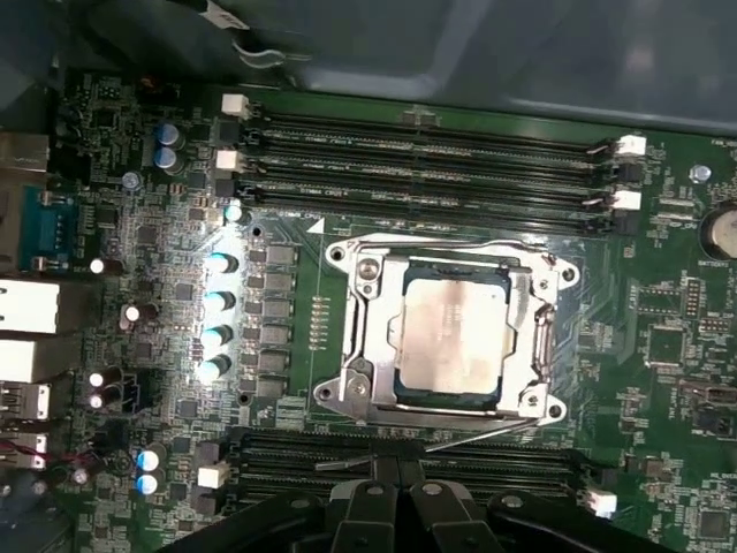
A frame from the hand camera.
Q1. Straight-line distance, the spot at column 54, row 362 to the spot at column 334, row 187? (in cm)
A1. about 12.1 cm

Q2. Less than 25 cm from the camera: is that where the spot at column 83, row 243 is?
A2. yes

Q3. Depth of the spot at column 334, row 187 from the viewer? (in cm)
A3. about 18.2 cm

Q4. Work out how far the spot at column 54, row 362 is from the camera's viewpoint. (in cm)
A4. about 16.3 cm

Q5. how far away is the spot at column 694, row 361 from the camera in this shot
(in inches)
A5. about 7.5 in

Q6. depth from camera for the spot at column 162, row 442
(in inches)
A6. about 7.2 in

